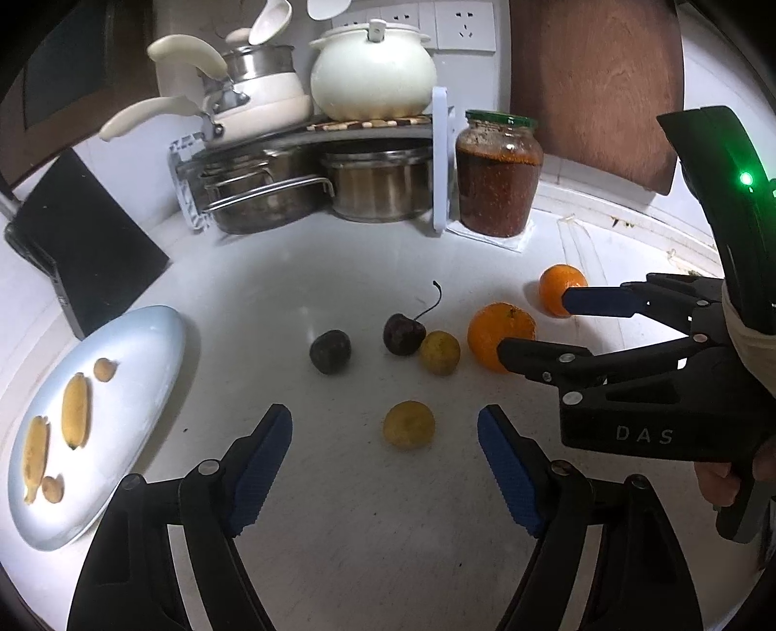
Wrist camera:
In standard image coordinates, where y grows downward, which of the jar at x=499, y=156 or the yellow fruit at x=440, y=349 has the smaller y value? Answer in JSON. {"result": "the jar"}
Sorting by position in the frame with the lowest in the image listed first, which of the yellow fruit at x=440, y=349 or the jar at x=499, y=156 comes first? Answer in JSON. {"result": "the yellow fruit"}
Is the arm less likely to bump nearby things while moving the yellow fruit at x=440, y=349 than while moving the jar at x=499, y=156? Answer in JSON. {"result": "yes"}
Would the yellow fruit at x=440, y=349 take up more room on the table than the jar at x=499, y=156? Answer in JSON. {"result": "no"}
